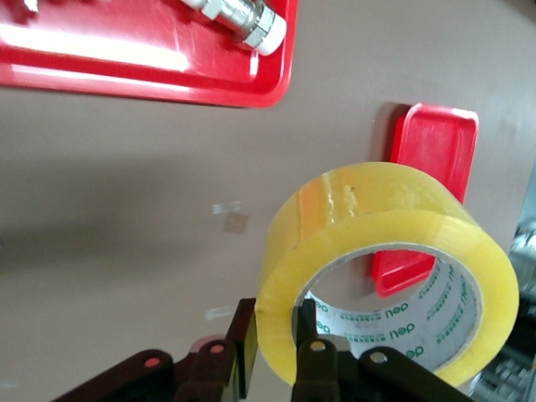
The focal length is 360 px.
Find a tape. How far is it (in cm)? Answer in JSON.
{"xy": [367, 207], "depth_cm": 13.3}
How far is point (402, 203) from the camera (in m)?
0.133
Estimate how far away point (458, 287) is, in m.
0.169
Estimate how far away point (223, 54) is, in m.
0.357
